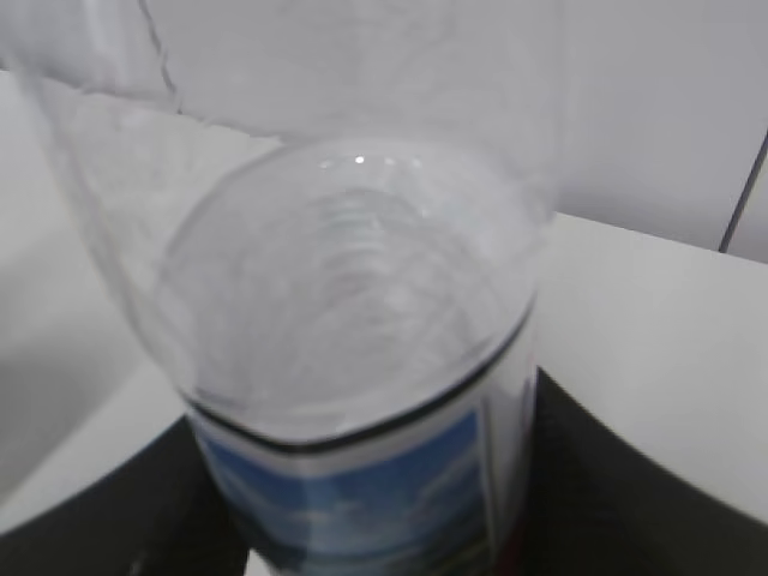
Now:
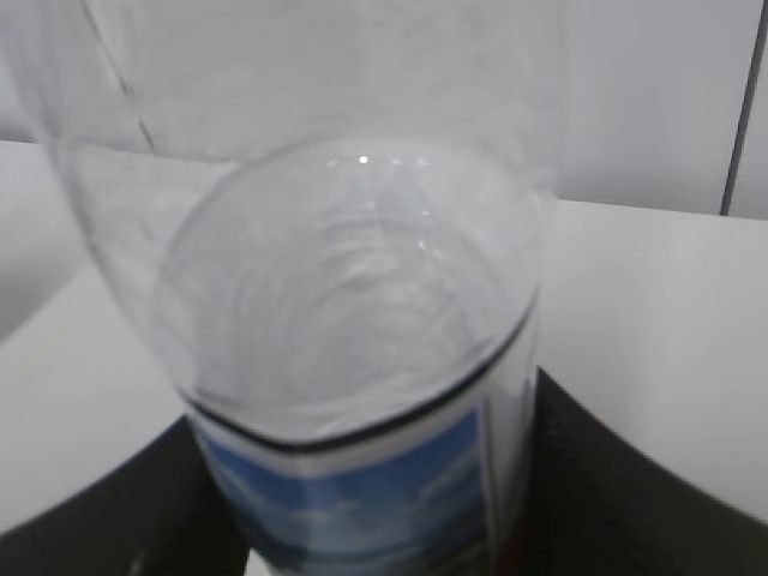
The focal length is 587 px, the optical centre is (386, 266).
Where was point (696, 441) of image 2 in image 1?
[671, 459]
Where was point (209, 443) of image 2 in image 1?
on the gripper
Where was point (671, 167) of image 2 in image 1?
[680, 202]
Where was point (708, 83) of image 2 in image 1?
[728, 133]
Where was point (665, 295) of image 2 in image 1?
[659, 322]
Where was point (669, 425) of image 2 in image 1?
[649, 442]
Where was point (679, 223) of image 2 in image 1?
[680, 256]
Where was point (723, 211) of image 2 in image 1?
[721, 249]
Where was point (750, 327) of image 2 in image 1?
[731, 362]
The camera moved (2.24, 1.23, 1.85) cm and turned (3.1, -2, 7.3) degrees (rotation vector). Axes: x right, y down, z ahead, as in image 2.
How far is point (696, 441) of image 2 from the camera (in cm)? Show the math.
Match in image 1: (671, 459)
Lens distortion: small
Corrected for the turn = (671, 459) rotated by (-3.1, 2, -7.3) degrees = (727, 458)
Shift in x = 727 - 696 = 31 px
Pixels from centre = 727 - 386 = 341 px
Depth = (focal length × move right - pixels from centre × move ahead) / shift = (587 × 2.24 - 341 × 1.85) / 31 = (1314.88 - 630.85) / 31 = 684.03 / 31 = 22.1 cm
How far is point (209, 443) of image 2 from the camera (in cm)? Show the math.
Match in image 1: it moves with the camera, so can't triangulate
Depth ≈ 8.7 cm
